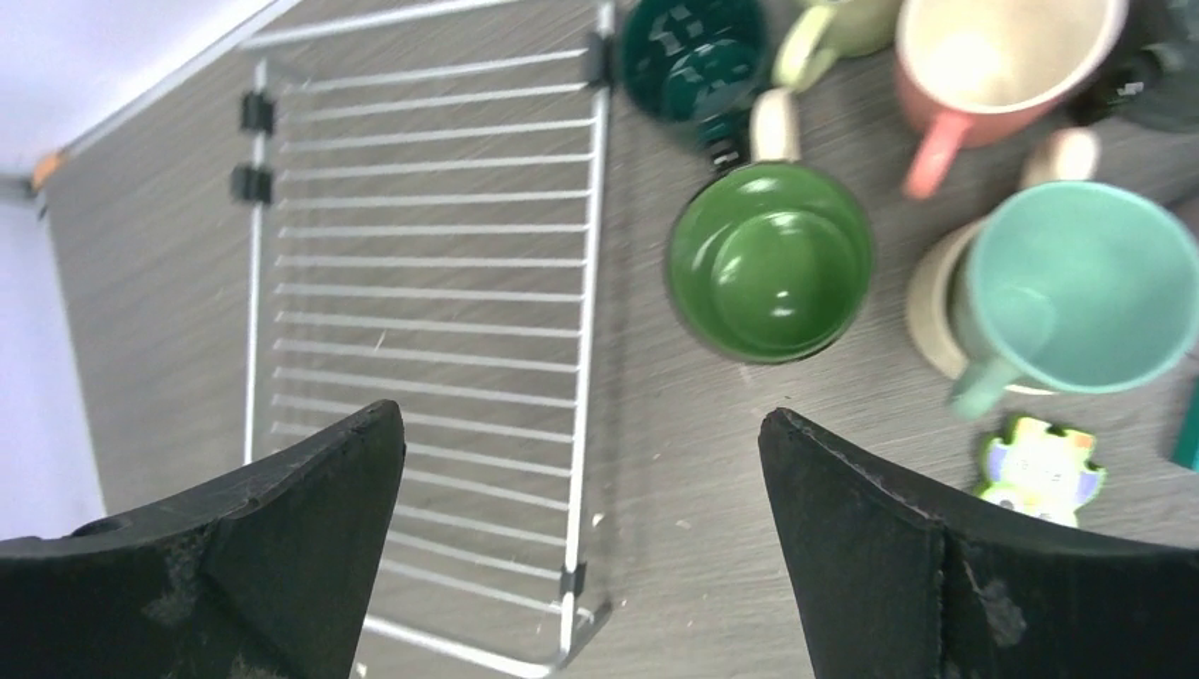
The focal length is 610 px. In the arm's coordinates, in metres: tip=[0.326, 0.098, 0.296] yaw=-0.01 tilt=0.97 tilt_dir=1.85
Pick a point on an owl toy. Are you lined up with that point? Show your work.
Owl toy: pixel (1042, 477)
Going straight down, the gripper lands at: (751, 386)
Error right in the picture ~ 0.160 m
Error up in the picture ~ -0.049 m
Picture right, in the arm's axes = (cos(yaw), sin(yaw)) = (cos(-0.01), sin(-0.01)) = (1.000, -0.010)
Picture up, in the arm's axes = (-sin(yaw), cos(yaw)) = (0.010, 1.000)
Move = error right * picture right + error up * picture up = 0.160 * (1.000, -0.010) + (-0.049) * (0.010, 1.000) = (0.160, -0.051) m
Goal = tip + move = (0.326, 0.098) + (0.160, -0.051) = (0.486, 0.047) m
Distance to move = sqrt(0.160**2 + (-0.051)**2) = 0.168 m
Lined up (within 0.02 m)? 0.168 >= 0.02, so no
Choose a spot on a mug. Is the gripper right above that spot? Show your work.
Mug: pixel (993, 57)
Going straight down, the gripper lands at: (751, 386)
Error right in the picture ~ 0.127 m
Error up in the picture ~ 0.158 m
Picture right, in the arm's axes = (cos(yaw), sin(yaw)) = (cos(-0.01), sin(-0.01)) = (1.000, -0.010)
Picture up, in the arm's axes = (-sin(yaw), cos(yaw)) = (0.010, 1.000)
Move = error right * picture right + error up * picture up = 0.127 * (1.000, -0.010) + 0.158 * (0.010, 1.000) = (0.129, 0.157) m
Goal = tip + move = (0.326, 0.098) + (0.129, 0.157) = (0.455, 0.255) m
Distance to move = sqrt(0.129**2 + 0.157**2) = 0.203 m
Lined up (within 0.02 m)? 0.203 >= 0.02, so no
